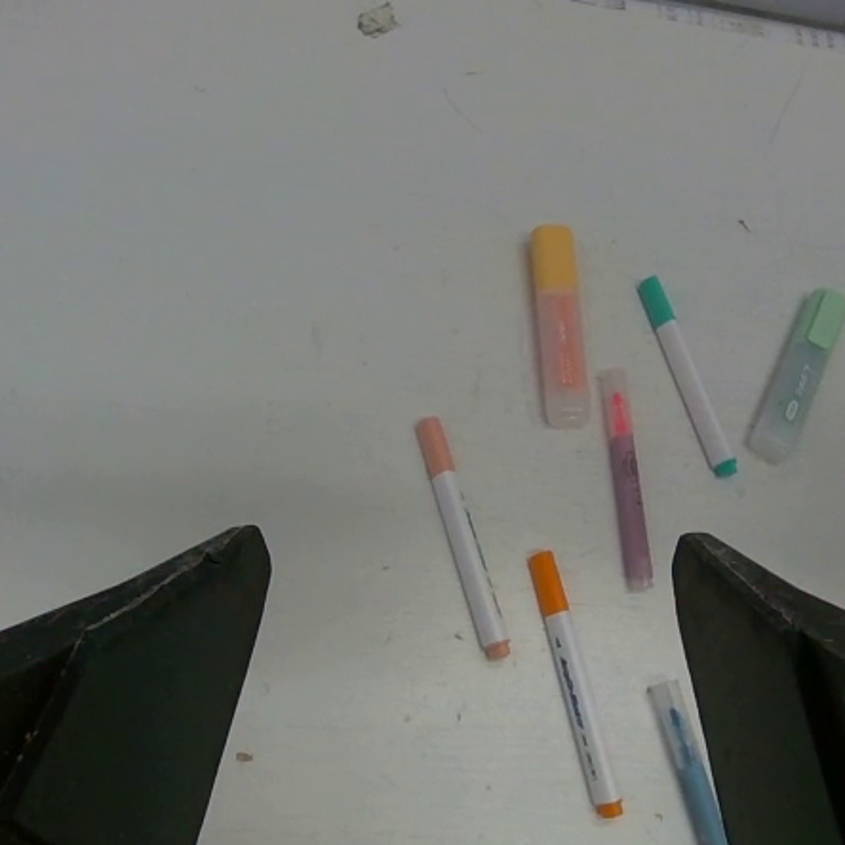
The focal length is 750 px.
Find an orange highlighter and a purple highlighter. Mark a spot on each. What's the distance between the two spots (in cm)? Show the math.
Orange highlighter: at (552, 600), depth ≈ 35.8 cm
Purple highlighter: at (628, 495), depth ≈ 38.4 cm
Gap in the image plane ≈ 6.4 cm
Depth gap = 38.4 − 35.8 = 2.6 cm
Straight-line distance = √(gap in the image plane² + depth gap²) = √(6.4² + 2.6²) = 6.9 cm
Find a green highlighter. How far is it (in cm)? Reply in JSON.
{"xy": [823, 313], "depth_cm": 43.4}
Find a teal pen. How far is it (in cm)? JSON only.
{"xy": [667, 695], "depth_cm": 35.6}
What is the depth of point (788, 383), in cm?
41.8
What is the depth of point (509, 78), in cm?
47.7
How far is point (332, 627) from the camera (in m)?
0.34
